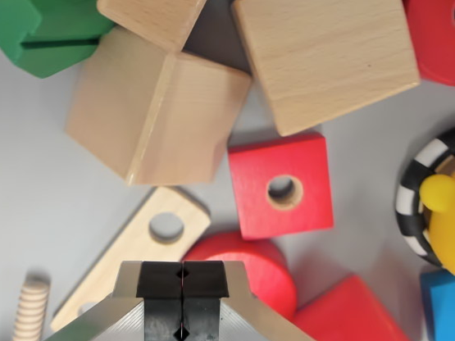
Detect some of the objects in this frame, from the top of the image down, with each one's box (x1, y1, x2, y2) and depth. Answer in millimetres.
1. natural wooden block: [66, 27, 251, 184]; 125 mm
2. black and white ring: [395, 128, 455, 266]; 155 mm
3. red square wooden block: [229, 134, 334, 240]; 159 mm
4. natural wooden block: [51, 188, 211, 331]; 164 mm
5. red round wooden disc: [184, 232, 297, 320]; 157 mm

